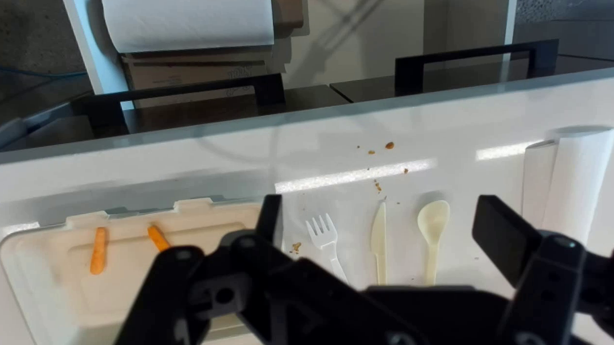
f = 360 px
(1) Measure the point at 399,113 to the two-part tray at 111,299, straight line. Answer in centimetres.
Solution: The actual distance between the point at 399,113 and the two-part tray at 111,299 is close to 32.9 cm.
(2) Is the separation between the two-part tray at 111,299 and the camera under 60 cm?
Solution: yes
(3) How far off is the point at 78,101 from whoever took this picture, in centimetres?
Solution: The camera is separated from the point at 78,101 by 48.9 cm.
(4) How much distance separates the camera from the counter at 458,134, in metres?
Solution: From the lens, the counter at 458,134 is about 0.349 m away.
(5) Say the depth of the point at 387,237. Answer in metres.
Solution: Relative to the camera, the point at 387,237 sits at a depth of 0.383 m.
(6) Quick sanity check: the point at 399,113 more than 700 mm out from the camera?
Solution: no
